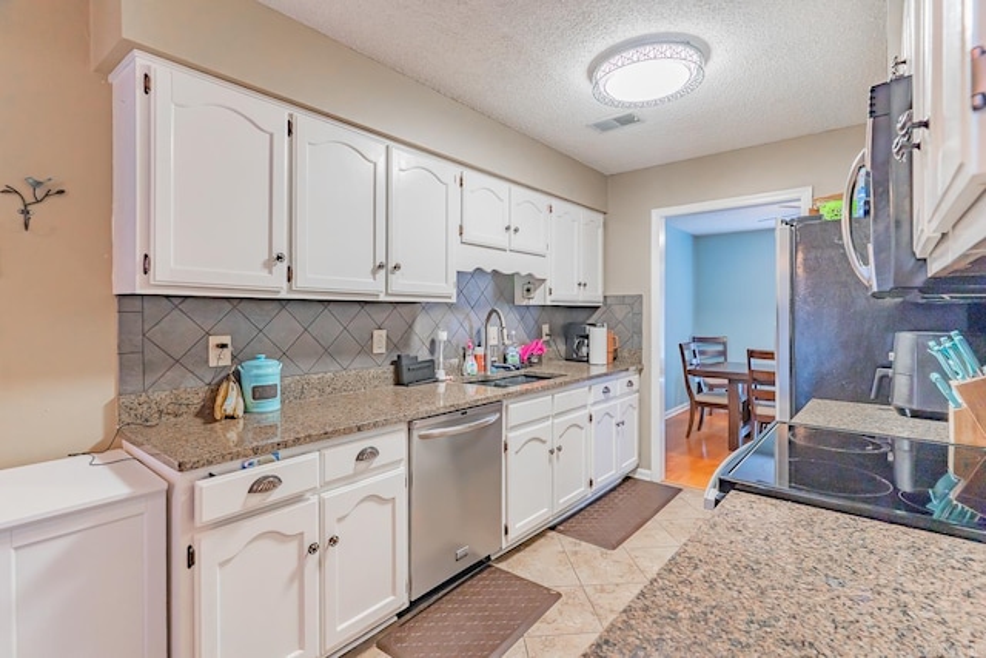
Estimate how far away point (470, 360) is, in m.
2.883
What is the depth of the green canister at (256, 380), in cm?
181.7
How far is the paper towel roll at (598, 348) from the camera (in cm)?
346.7
